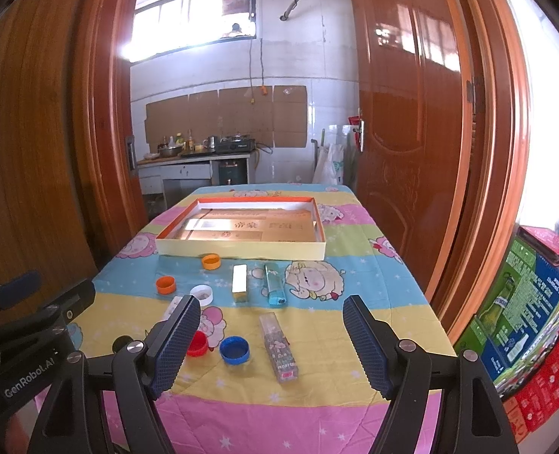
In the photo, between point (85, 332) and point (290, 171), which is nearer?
point (85, 332)

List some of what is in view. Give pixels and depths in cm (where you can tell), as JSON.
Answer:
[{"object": "blue cap", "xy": [234, 350], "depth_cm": 21.1}, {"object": "clear box", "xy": [280, 350]}, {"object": "kitchen counter", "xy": [193, 158], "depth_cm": 184.0}, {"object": "teal lighter", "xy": [275, 288], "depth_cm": 29.9}, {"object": "gold box", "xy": [240, 283], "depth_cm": 29.9}, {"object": "shallow cardboard tray", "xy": [240, 248], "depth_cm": 37.4}]

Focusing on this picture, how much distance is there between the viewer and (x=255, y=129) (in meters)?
2.254

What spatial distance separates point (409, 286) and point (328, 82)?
2357 mm

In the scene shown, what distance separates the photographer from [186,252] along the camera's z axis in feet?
1.258

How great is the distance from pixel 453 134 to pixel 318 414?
665 mm

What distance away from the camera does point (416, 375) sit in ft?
0.173

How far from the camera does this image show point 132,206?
18.26 inches

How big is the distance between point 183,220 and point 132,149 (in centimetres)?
22.0

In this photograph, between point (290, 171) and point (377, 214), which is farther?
point (290, 171)

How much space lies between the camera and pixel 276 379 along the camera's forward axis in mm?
186

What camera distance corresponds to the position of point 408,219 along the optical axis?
0.762m

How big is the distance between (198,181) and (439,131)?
77.71 inches

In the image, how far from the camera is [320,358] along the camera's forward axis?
0.209 metres

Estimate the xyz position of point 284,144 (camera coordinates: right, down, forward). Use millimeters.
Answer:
(59, -845, 2309)

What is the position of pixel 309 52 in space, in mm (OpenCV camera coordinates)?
(316, -1798, 1895)

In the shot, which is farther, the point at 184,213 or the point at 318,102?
the point at 318,102

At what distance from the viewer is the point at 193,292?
28.8 cm
